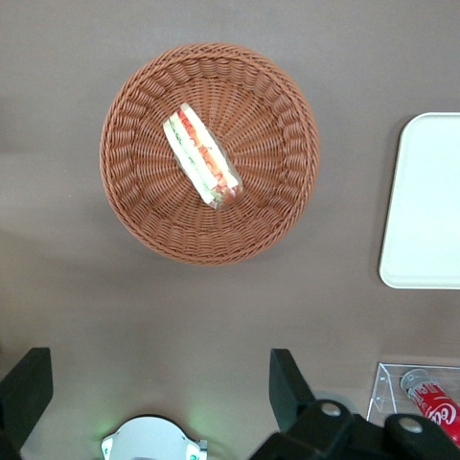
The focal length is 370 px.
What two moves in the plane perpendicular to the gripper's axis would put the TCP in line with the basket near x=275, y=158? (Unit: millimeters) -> right by 135 millimeters, then up by 99 millimeters
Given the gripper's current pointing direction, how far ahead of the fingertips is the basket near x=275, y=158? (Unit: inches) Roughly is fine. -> 15 inches
